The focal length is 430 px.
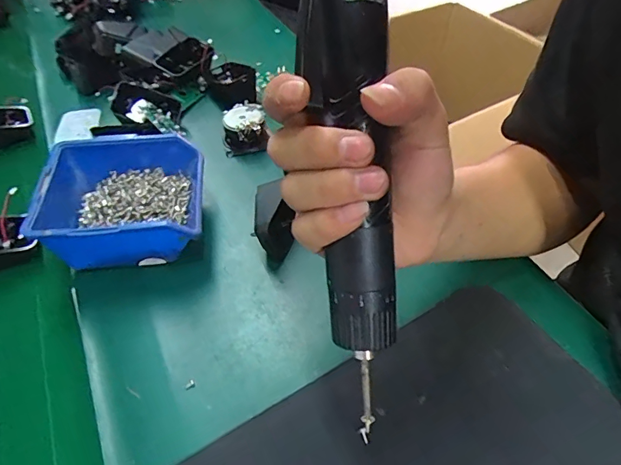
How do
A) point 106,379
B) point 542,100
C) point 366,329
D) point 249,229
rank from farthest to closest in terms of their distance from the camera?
point 249,229 → point 542,100 → point 106,379 → point 366,329

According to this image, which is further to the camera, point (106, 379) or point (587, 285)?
point (587, 285)

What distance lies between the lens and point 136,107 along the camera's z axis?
1.538ft

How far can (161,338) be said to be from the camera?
0.32m

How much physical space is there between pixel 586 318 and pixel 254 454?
0.841 feet

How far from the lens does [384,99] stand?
0.18m

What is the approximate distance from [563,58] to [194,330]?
32.5 cm

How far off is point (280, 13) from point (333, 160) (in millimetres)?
889

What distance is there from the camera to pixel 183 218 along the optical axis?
0.36 meters

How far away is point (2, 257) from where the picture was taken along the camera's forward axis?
35.3 centimetres

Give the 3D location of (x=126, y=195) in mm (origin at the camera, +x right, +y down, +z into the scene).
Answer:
(-158, -32, 371)

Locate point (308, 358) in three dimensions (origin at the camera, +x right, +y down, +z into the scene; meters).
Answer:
(-0.002, 0.090, 0.307)

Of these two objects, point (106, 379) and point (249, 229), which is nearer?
point (106, 379)

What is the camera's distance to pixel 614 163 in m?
0.27

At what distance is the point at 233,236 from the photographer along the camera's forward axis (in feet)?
1.26

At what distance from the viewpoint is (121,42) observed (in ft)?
1.75

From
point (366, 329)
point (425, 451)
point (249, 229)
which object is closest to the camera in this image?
point (366, 329)

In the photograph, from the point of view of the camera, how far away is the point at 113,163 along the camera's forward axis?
38.8 centimetres

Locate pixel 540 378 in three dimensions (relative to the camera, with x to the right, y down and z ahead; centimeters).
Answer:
(15.5, 9.9, 29.1)

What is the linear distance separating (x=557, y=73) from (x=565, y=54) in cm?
1.3

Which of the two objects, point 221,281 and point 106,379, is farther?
point 221,281

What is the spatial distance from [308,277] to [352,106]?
0.611ft

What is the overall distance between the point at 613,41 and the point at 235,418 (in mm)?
322
